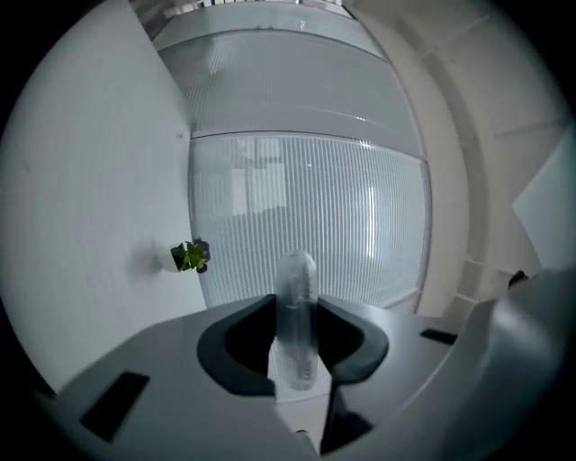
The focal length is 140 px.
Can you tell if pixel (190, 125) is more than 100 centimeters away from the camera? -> nope
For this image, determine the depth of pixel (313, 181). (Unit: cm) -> 59.0 centimeters
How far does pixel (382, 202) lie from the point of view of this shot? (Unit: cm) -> 65.9 centimeters
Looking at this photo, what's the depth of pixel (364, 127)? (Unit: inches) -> 23.1 inches
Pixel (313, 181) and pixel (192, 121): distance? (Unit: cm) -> 65.6 centimeters
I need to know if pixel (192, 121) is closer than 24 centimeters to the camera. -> nope
